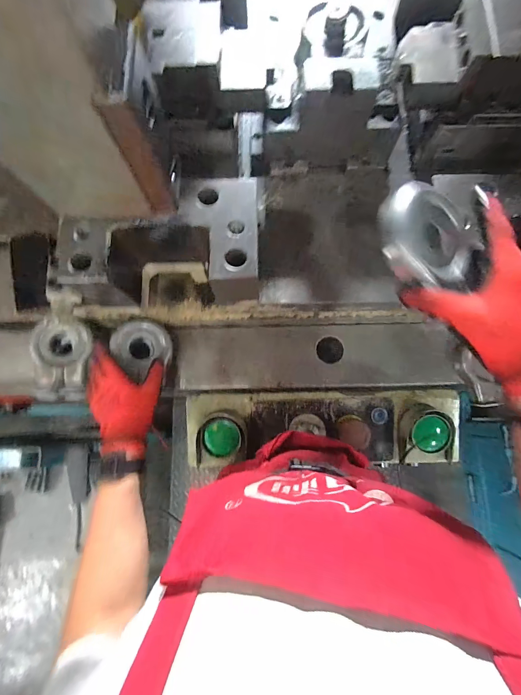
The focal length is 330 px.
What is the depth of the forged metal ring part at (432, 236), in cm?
31.4
